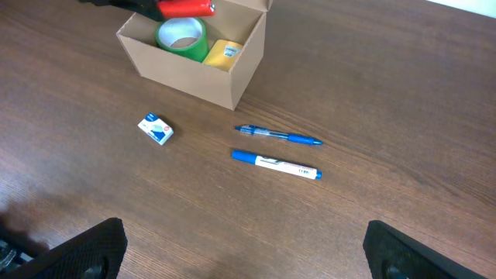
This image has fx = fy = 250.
In gripper terms, how much left/right and up/down until the tool tip points at the cardboard box near (236, 25)? Answer: Left by 0.019 m / up by 0.069 m.
The pen near (305, 171): left or right of the hand? Answer: Right.
Is the pen near (305, 171) beyond where the jaws end up after a 0.14 m advance along their pointing direction? Yes or no? Answer: Yes.
Robot self-check: advance 0.2 m in gripper direction; still short of the cardboard box near (236, 25)? Yes or no? Answer: Yes.
